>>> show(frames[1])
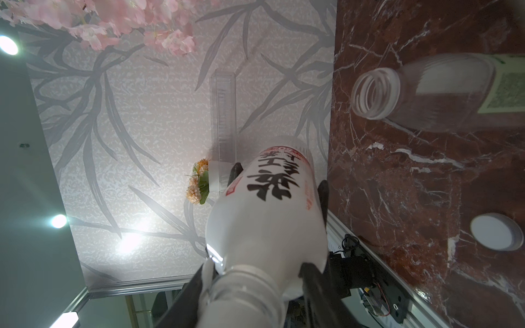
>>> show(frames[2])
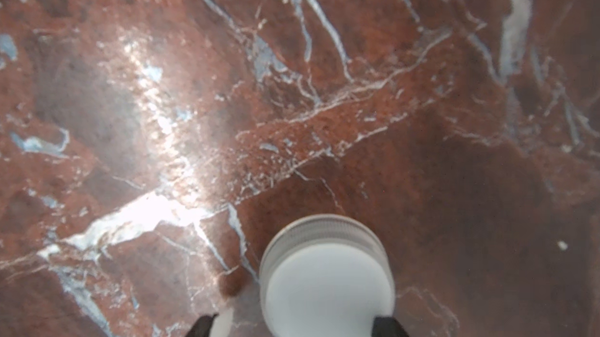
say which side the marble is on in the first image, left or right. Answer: right
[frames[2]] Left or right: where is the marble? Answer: left
